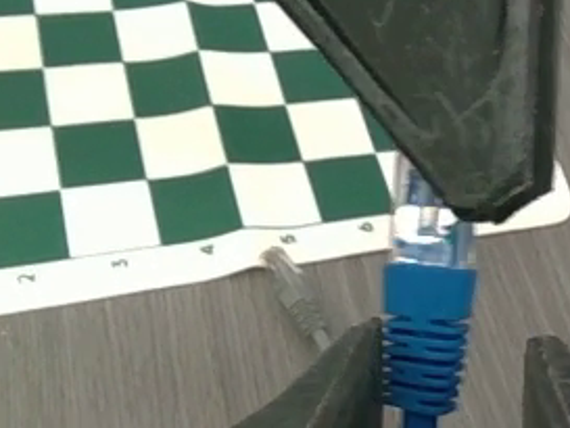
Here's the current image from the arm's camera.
Looking at this photo, is the spot at pixel column 324, row 385 farther from the camera than the spot at pixel column 548, row 326?
(A) Yes
(B) No
-> (B)
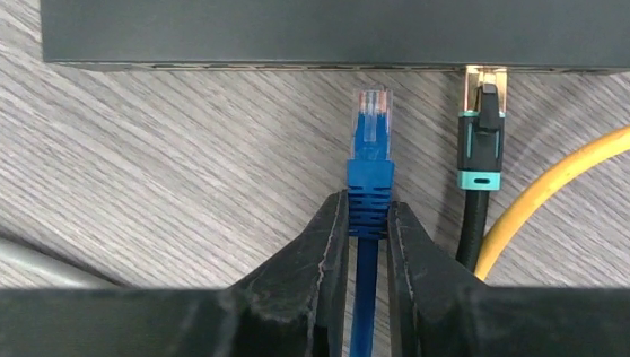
Looking at this photo, is the spot at pixel column 311, row 57 farther from the camera than the spot at pixel column 315, row 153?
(A) No
(B) Yes
-> (A)
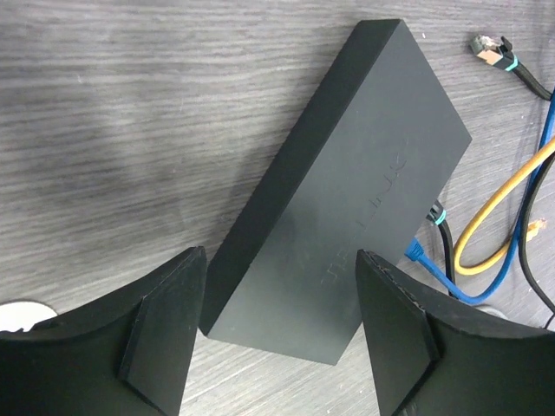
Looking at this photo, is the spot at pixel column 422, row 48 farther from the camera than the spot at pixel column 351, row 371?
(A) Yes
(B) No
-> (B)
